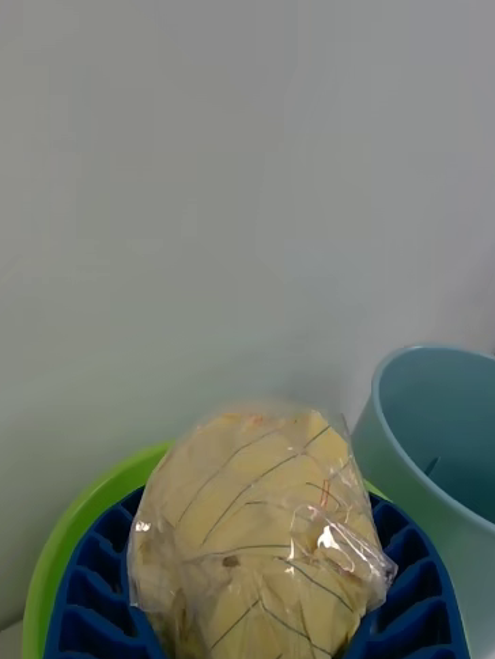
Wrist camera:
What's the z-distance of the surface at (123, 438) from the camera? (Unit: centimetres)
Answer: It's 34.7 cm away.
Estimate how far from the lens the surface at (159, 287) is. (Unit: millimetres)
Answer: Somewhere near 289 mm.
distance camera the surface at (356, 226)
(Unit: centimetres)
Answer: Roughly 37.2 cm from the viewpoint.
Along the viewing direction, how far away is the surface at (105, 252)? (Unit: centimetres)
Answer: 25.4 cm from the camera.
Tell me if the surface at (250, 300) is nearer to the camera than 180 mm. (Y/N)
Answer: N
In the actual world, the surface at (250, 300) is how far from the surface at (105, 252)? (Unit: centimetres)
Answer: Close to 11.7 cm.
